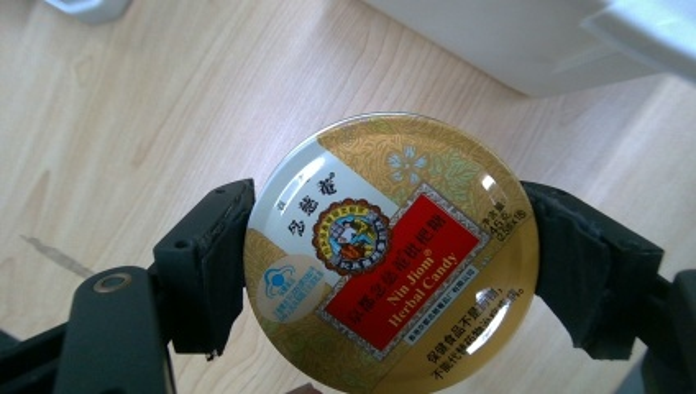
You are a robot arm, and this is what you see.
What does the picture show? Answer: Two black gripper jaws are on either side of a round gold tin of Nin Jiom Herbal Candy, above a pale wood-grain surface.
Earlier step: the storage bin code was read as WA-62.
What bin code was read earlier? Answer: WA-62
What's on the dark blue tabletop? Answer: The surface is pale wood-grain, not dark blue.
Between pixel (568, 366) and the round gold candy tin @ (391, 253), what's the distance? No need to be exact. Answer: Roughly 22 centimeters
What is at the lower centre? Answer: It is a round gold tin of Nin Jiom Herbal Candy.
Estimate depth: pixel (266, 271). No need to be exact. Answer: Roughly 8 centimeters
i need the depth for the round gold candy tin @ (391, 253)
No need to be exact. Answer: Roughly 8 centimeters
